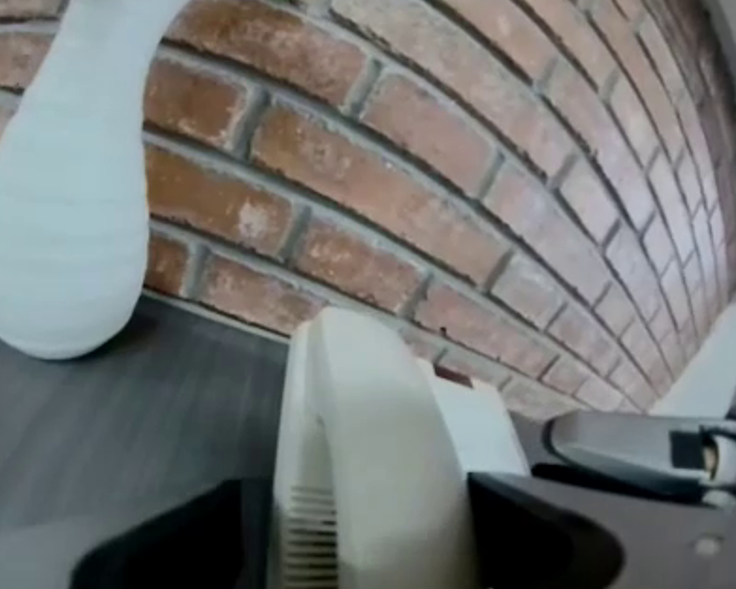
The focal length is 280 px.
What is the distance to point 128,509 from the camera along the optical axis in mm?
69

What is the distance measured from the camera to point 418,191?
0.23m

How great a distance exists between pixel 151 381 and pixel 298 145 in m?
0.19

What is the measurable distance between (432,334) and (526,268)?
0.407ft

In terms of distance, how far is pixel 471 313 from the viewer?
0.29m

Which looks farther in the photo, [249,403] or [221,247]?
[221,247]

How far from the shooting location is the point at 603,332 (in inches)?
14.47

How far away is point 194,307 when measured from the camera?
22.1cm

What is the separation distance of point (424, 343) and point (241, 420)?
204 millimetres

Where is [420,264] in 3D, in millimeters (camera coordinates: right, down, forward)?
(48, -28, 259)

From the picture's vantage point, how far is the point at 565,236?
0.932 feet

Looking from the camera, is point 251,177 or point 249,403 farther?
point 251,177

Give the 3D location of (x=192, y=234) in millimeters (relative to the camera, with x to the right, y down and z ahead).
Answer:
(-136, -52, 202)

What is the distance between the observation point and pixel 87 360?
11.5 cm

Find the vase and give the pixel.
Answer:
(63,202)

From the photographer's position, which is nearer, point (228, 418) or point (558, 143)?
point (228, 418)

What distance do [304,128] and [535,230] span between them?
0.23m

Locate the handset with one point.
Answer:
(366, 505)

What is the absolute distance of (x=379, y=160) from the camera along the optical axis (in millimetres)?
216
